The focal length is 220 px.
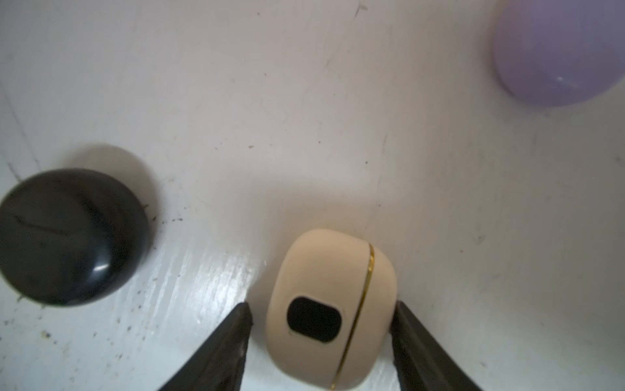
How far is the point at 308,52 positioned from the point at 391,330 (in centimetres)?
11.5

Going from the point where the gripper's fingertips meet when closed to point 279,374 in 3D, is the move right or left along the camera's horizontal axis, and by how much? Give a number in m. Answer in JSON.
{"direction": "left", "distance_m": 0.018}

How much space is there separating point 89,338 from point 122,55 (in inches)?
4.52

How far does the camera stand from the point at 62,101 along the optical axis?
91mm

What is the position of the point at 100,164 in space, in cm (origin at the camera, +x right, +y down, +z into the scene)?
(-9.3, -1.0, 9.2)

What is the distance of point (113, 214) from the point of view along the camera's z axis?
79 millimetres

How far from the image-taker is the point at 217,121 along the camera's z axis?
0.09 metres

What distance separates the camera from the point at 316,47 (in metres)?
0.09

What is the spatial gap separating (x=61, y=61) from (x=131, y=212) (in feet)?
0.22

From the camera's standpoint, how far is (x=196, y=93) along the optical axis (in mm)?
92

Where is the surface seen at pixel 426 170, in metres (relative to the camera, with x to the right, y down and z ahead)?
(0.046, -0.008, 0.096)

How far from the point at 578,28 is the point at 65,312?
0.23m

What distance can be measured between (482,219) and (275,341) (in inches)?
3.85

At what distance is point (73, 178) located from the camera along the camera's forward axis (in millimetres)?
78

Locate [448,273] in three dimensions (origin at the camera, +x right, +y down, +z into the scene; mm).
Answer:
(57, 35, 99)

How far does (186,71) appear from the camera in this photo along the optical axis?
91 mm

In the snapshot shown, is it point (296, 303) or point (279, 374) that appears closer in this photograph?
point (296, 303)

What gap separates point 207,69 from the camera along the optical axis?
9.2 cm

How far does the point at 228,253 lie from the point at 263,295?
0.02 metres

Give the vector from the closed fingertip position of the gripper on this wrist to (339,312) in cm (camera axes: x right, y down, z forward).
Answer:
(0.8, -0.9, -1.6)

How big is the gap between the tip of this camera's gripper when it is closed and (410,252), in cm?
4.8

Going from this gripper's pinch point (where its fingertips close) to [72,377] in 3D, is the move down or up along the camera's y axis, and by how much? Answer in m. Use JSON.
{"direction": "down", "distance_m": 0.027}

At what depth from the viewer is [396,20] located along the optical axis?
0.305 ft
